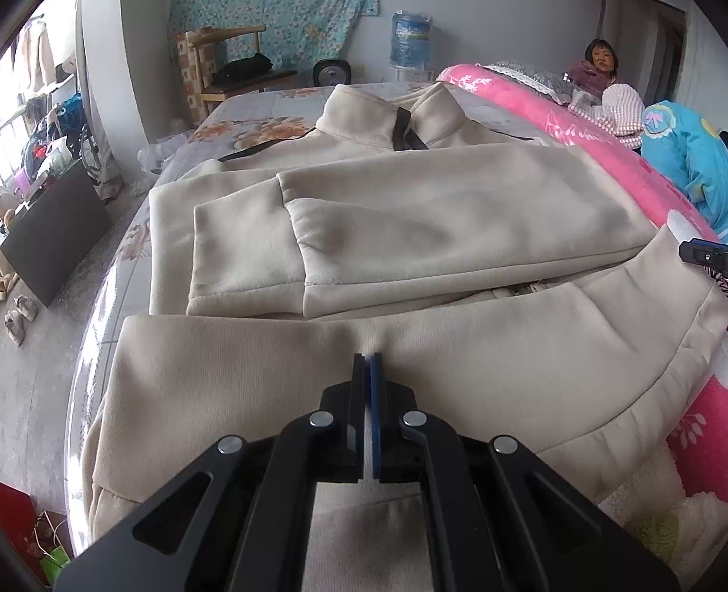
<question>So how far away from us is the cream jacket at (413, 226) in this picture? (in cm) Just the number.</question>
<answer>18.4</answer>
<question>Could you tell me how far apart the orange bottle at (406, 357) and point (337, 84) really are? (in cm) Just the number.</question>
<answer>not in this picture</answer>
